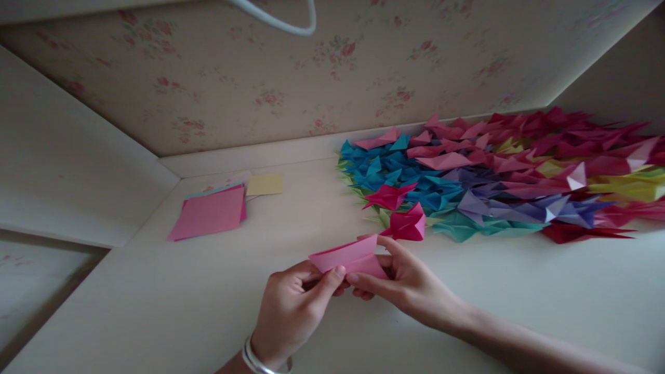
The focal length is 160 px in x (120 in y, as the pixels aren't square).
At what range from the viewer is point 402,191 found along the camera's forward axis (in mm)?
301

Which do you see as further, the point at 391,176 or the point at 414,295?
the point at 391,176

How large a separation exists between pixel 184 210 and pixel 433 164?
1.982 feet

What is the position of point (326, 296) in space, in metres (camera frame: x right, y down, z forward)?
(0.002, 0.158, 0.174)

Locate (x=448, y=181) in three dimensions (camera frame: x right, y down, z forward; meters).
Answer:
(0.241, -0.013, 0.310)

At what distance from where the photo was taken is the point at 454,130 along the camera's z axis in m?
0.425

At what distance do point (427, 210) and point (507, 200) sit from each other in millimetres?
151

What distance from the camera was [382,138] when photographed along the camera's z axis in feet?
1.366

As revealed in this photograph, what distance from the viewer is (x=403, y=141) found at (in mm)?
414

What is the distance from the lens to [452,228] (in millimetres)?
280

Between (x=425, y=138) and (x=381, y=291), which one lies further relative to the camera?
(x=425, y=138)

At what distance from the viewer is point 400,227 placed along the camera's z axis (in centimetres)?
27.1

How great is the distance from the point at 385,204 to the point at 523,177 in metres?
0.268

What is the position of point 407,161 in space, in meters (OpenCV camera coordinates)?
(0.205, -0.080, 0.394)

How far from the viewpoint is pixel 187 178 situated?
560mm

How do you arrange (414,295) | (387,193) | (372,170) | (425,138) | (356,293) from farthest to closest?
(425,138) > (372,170) > (387,193) > (356,293) > (414,295)

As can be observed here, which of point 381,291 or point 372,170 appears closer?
point 381,291

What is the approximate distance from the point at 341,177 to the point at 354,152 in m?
0.095

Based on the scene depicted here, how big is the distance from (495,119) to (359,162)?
0.410m

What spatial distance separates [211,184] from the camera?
0.510 metres

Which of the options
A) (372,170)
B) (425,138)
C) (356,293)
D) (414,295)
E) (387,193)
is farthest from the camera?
(425,138)

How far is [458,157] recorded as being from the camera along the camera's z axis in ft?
1.077

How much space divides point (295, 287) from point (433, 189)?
12.57 inches
